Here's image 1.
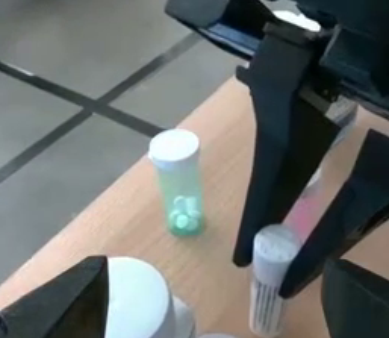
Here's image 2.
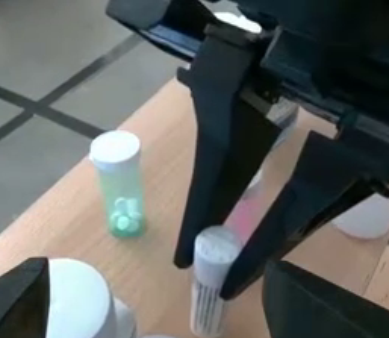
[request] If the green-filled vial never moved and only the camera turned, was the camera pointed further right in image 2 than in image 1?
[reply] Yes
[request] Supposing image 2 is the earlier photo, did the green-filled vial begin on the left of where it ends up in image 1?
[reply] Yes
